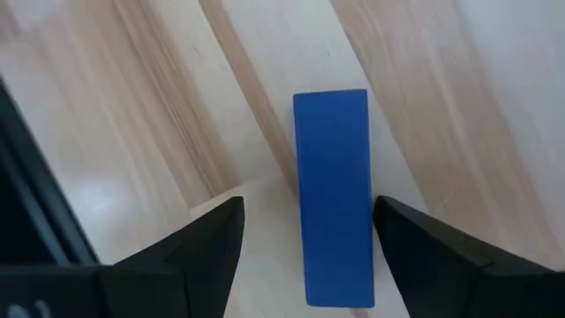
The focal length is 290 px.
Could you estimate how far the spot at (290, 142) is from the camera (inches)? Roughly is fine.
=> 4
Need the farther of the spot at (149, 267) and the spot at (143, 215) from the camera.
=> spot at (143, 215)
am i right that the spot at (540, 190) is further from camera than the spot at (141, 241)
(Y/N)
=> N
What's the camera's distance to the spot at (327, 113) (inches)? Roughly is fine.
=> 3
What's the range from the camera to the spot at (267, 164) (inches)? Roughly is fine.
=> 4
